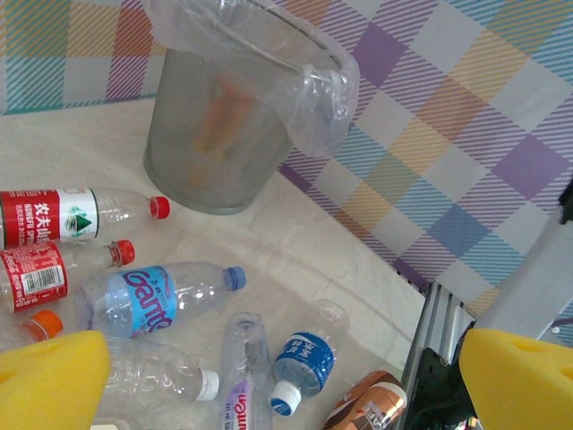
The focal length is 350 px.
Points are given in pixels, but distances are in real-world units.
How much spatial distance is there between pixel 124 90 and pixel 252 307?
1.711 ft

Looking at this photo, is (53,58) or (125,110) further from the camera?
(125,110)

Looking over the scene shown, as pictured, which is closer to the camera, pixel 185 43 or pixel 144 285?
pixel 144 285

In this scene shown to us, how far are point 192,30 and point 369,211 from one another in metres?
0.546

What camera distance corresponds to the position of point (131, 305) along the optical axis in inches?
13.51

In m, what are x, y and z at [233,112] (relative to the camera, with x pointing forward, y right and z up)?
(0.459, -0.063, 0.136)

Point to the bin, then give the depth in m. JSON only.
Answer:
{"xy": [224, 116], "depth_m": 0.464}

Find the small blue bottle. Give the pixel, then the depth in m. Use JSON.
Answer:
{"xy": [304, 358], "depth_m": 0.401}

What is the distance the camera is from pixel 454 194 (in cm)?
70.1

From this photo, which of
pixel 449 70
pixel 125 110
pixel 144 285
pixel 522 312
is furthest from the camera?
pixel 125 110

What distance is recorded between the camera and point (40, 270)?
0.332 meters

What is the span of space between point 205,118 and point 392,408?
431 millimetres

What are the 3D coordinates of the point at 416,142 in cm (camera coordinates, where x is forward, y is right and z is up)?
(70.0, 27.0, 14.6)

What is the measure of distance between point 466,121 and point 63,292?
2.241ft

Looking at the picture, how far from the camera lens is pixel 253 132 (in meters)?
0.484

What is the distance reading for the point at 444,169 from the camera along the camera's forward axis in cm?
69.3

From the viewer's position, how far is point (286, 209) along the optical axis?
702 millimetres

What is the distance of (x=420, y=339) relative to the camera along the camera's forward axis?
2.027 ft

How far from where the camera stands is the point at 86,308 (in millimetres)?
340
